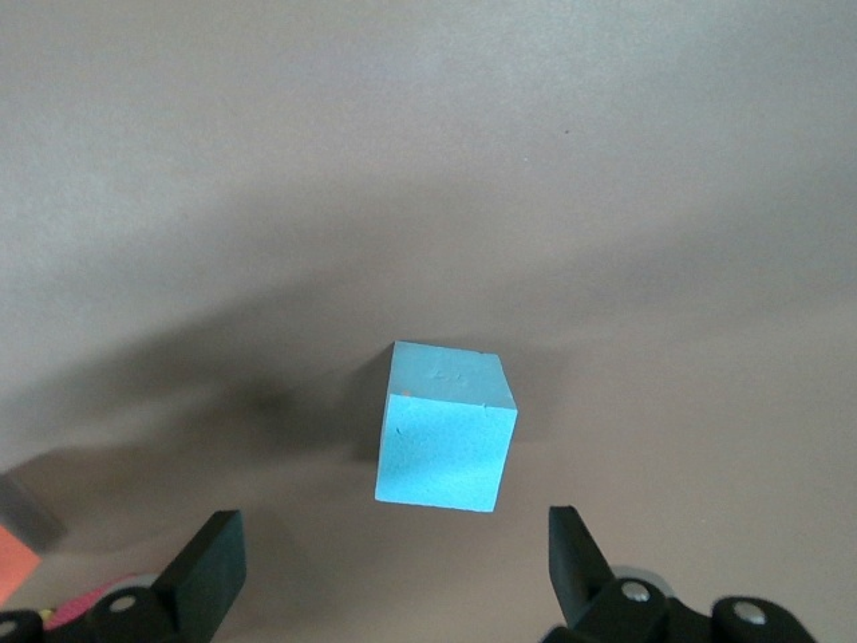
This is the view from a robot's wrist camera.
10 cm wide hole, the light blue block near (450,411) pass or not
(a) Yes
(b) No
(a) Yes
